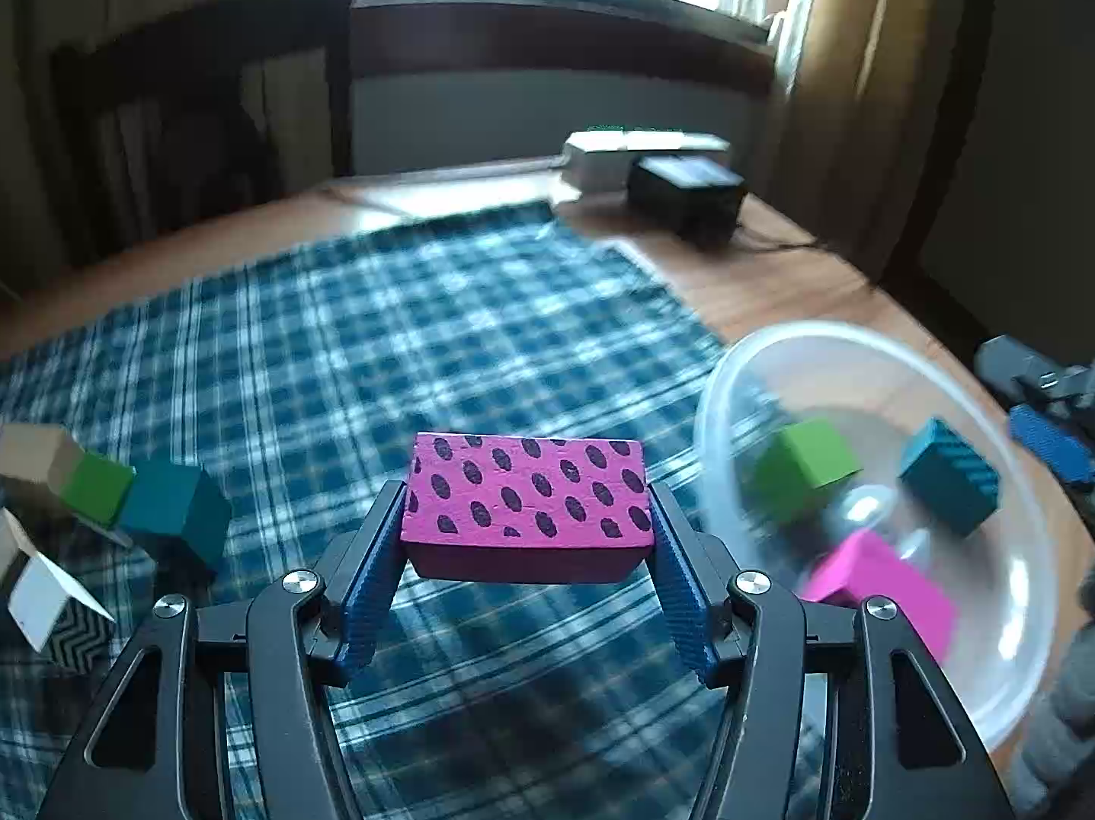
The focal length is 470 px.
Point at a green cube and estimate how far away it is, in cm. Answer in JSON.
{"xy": [808, 461], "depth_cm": 14.8}
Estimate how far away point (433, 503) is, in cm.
10.3
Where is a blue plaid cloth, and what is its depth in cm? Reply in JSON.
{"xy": [504, 711], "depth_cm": 11.0}
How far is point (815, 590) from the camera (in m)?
0.126
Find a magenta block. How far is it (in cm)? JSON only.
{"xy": [499, 508], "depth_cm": 10.2}
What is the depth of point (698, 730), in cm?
10.5
